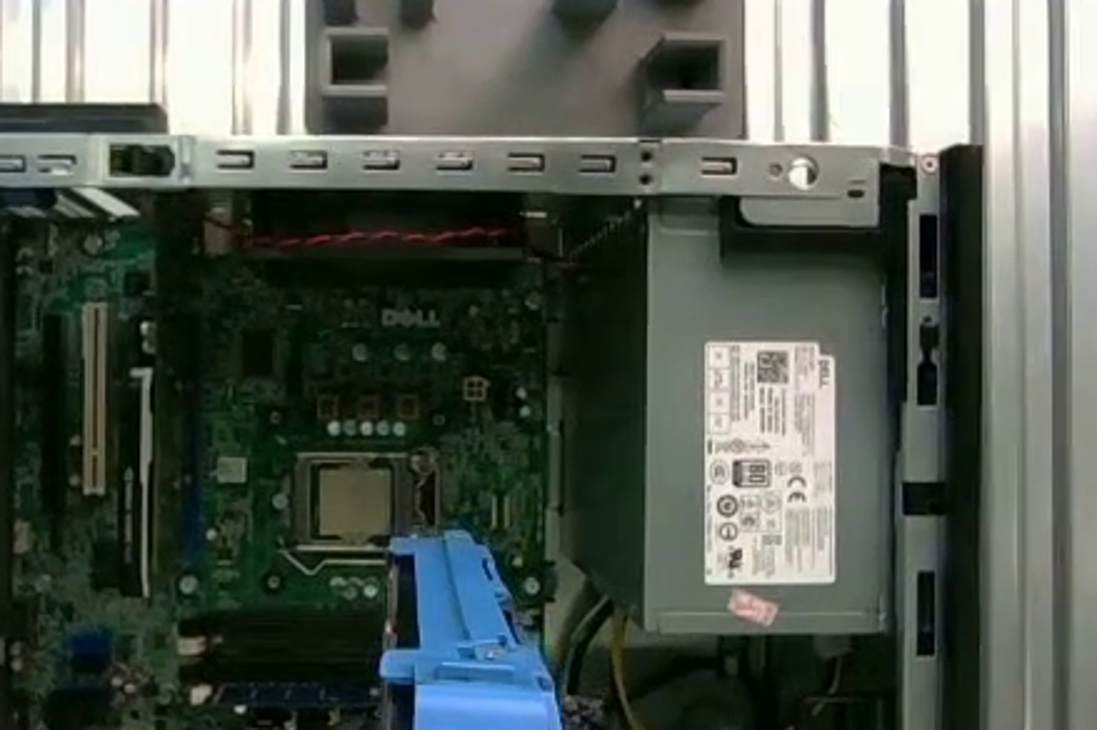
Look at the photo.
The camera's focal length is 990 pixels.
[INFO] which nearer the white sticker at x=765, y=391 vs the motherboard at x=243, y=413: The white sticker.
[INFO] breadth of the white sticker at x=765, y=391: 4.1 cm.
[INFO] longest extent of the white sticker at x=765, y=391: 7.7 cm.
